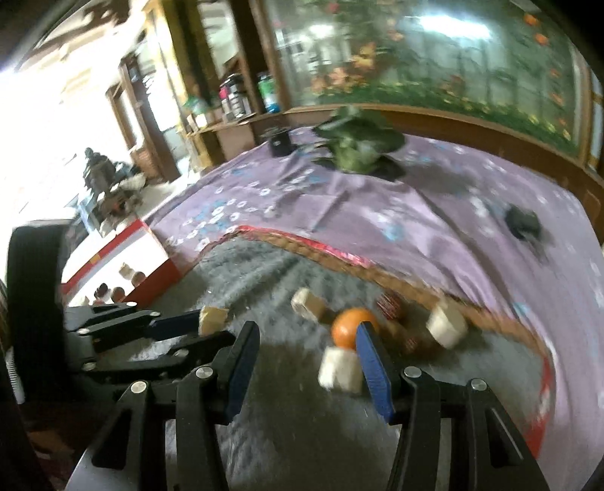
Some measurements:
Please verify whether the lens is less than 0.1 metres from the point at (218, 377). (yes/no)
yes
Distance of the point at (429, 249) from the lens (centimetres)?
The point at (429, 249) sits 21.4 centimetres from the camera.
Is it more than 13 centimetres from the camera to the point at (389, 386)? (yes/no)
no
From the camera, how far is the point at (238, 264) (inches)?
The point at (238, 264) is at a depth of 10.1 inches.
